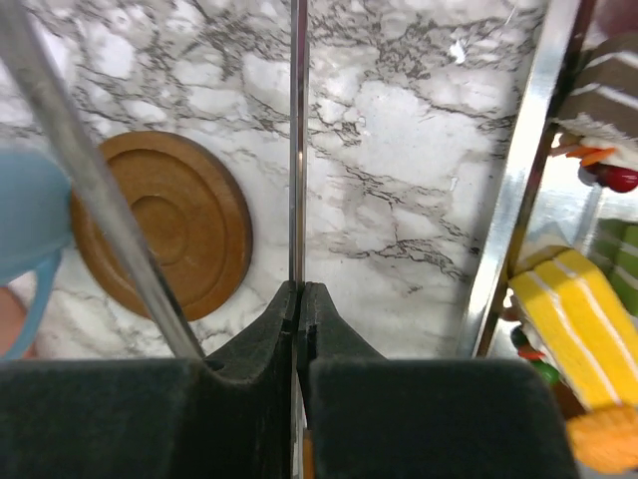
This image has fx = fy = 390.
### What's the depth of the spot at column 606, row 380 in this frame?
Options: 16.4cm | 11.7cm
16.4cm

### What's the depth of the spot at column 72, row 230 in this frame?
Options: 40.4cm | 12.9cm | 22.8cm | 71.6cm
22.8cm

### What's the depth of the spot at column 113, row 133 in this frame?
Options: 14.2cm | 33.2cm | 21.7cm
21.7cm

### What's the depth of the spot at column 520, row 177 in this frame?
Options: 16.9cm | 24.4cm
16.9cm

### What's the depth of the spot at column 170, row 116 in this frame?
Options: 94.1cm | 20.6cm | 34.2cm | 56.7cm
20.6cm

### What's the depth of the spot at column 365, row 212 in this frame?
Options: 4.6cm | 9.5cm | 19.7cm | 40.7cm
19.7cm

